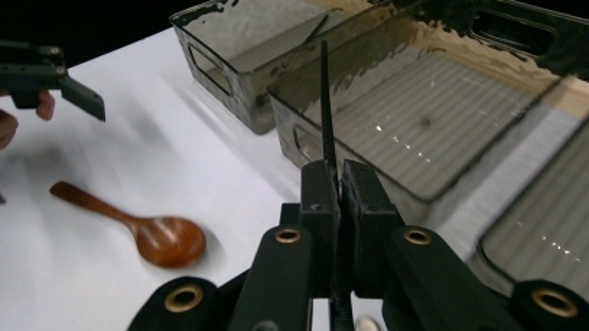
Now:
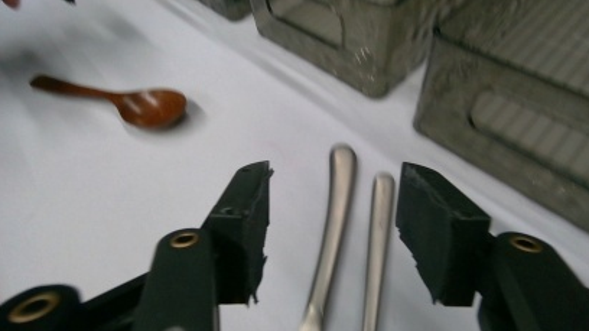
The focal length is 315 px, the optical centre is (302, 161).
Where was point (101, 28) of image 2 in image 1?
[127, 126]
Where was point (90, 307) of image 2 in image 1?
on the gripper
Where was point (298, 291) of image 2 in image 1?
out of view
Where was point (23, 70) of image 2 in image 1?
[46, 171]
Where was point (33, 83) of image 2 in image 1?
[54, 190]
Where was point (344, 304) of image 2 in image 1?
out of view
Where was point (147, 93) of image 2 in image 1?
[164, 221]
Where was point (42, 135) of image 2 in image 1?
[55, 255]
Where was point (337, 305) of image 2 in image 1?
out of view
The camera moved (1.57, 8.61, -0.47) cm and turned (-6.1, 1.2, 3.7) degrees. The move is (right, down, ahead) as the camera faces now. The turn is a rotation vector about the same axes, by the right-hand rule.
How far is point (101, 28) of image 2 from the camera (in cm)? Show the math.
Match in image 1: (127, 126)
Lens distortion: small
Without the rotation = (127, 126) rotated by (6.1, -1.2, -3.7) degrees = (112, 103)
Shift in y = 103 - 28 = 75 px
Pixels from centre = 103 - 161 = -58 px
Depth = (focal length * move down - pixels from centre * move ahead) / shift = (315 * 8.61 - (-58) * (-0.47)) / 75 = (2712.15 - 27.26) / 75 = 2684.89 / 75 = 35.8 cm
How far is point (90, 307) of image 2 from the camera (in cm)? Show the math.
Match in image 1: it moves with the camera, so can't triangulate
Estimated depth ~ 6.0 cm
